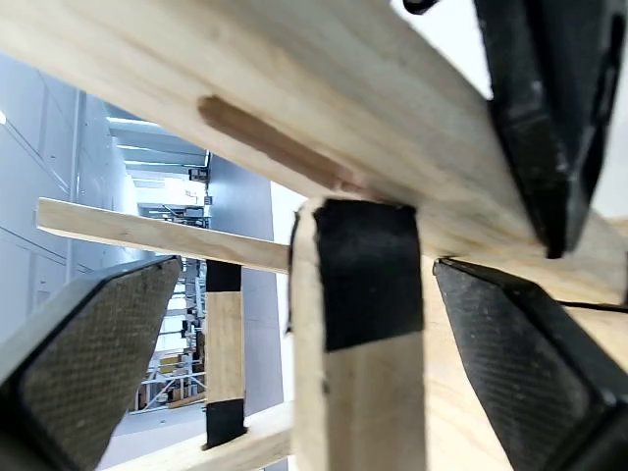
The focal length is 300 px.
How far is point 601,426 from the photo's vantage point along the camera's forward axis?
88 millimetres

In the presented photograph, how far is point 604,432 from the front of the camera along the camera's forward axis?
89 millimetres

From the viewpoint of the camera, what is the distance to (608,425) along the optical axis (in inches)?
3.45

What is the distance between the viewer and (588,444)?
0.303 feet
